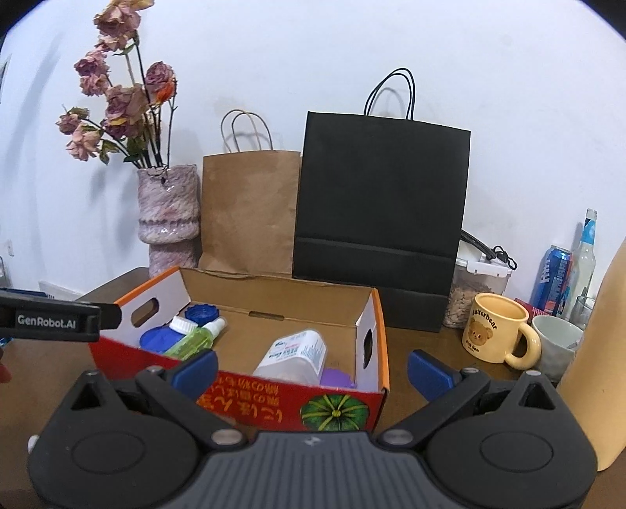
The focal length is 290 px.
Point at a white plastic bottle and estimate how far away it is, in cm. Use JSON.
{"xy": [295, 354], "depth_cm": 28.1}
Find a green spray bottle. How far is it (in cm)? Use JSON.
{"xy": [193, 340], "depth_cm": 33.5}
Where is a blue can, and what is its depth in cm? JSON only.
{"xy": [555, 274], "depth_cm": 43.8}
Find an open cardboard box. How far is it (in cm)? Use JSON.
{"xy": [297, 407], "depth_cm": 23.4}
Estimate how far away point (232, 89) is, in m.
0.487
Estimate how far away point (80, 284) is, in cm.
77.3
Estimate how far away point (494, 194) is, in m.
0.468
